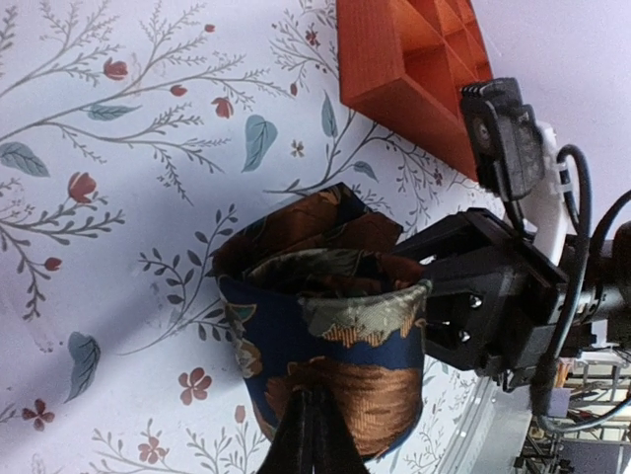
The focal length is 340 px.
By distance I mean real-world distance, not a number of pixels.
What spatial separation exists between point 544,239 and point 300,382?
0.462ft

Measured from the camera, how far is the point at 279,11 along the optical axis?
0.604ft

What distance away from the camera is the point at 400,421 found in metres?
0.096

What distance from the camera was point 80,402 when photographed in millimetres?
95

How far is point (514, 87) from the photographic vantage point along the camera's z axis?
11.5cm

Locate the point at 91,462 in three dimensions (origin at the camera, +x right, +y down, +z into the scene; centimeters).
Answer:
(-8.8, 9.1, 9.1)

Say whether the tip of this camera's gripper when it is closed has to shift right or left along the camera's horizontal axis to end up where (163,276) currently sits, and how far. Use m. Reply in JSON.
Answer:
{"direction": "left", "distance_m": 0.061}

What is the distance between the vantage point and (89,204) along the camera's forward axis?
0.353 ft

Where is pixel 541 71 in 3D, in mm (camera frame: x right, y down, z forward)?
(380, -266, 426)

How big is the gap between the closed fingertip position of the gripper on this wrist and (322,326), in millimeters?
27

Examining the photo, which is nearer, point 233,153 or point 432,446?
point 233,153

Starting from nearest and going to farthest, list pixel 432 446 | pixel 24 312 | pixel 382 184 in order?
pixel 24 312, pixel 382 184, pixel 432 446

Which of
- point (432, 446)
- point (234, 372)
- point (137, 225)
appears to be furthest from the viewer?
point (432, 446)

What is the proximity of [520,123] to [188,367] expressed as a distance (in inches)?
6.86

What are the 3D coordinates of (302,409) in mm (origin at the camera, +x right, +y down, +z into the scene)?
(-3, 45, 78)

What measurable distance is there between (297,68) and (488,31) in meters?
0.464

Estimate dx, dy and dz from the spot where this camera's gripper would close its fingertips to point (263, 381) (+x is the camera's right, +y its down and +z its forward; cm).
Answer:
(-1.7, -0.2, 1.0)

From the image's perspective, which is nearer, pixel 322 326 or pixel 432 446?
pixel 322 326

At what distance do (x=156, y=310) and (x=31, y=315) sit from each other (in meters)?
0.051

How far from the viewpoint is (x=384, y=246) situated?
0.618 feet

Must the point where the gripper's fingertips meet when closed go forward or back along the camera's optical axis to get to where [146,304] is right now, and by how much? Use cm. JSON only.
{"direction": "forward", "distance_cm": 2.7}

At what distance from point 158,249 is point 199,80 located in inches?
3.22

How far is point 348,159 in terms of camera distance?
21.5cm

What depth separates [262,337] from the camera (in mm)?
98

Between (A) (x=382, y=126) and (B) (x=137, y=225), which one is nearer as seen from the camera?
(B) (x=137, y=225)

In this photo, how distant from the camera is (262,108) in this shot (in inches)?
6.69

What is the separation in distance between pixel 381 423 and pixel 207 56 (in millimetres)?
174
